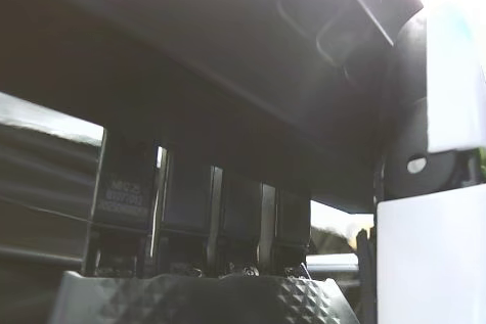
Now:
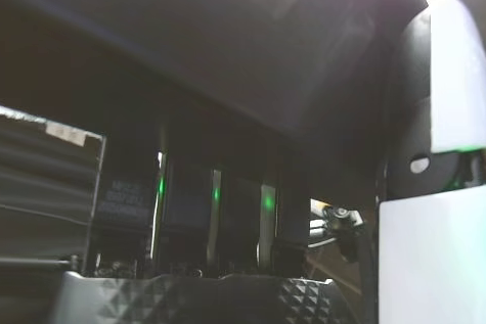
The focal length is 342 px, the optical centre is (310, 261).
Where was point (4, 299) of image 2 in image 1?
[54, 296]
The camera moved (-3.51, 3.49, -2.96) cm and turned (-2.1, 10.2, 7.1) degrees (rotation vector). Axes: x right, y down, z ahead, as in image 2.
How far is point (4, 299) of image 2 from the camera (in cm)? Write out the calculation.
Match in image 1: (54, 296)
Lens distortion: too large to triangulate
Estimated depth ≈ 46.3 cm
